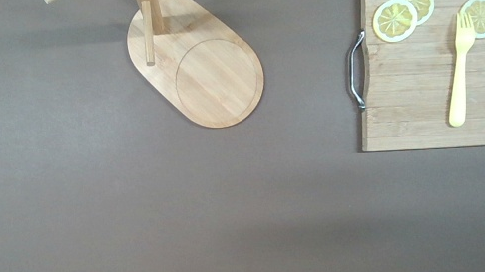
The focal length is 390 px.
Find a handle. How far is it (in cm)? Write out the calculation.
Location: (459, 91)
Endpoints: (457, 53), (457, 126)
Size in the image = 126 - 53 = 73 px
Physical size: about 10.4 cm
Distance from the camera = focal length * physical size / size in the image = 390 * 10.4 / 73 = 55.6 cm
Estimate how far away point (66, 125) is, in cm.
57.9
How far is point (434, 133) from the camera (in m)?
0.566
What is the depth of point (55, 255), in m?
0.599
